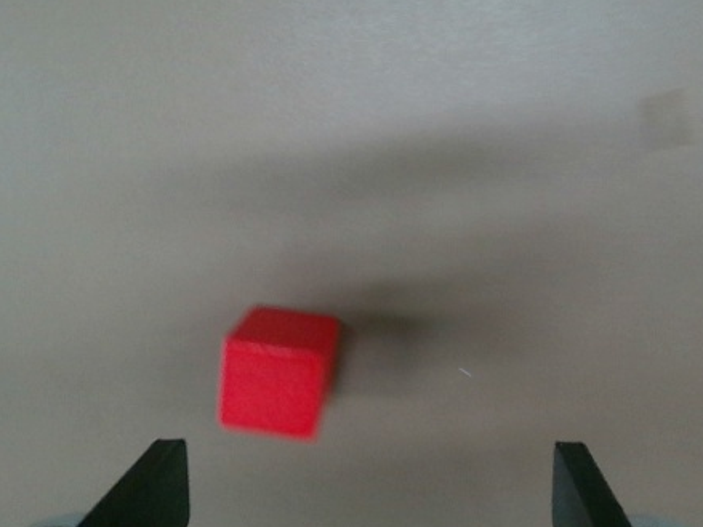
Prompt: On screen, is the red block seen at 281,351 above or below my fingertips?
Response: above

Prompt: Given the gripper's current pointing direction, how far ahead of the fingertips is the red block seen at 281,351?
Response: 14.7 centimeters

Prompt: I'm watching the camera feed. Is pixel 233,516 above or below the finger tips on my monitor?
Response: below

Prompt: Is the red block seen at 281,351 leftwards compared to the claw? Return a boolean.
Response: true

